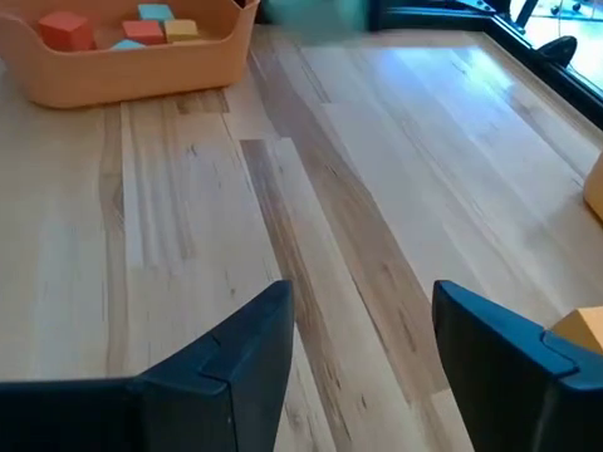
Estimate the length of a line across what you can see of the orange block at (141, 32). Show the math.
True size ≈ 3.3 cm
Opposite edges: (124, 32), (163, 32)
Size in pixels = 163 - 124 = 39 px
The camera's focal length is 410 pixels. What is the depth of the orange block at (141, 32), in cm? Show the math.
Distance = focal length · true size / size in pixels = 410 · 3.3 / 39 = 34.7 cm
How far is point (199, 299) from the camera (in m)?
0.23
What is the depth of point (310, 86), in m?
0.41
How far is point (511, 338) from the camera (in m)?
0.07
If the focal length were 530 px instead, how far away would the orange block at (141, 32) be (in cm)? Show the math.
Distance = focal length · true size / size in pixels = 530 · 3.3 / 39 = 44.8 cm
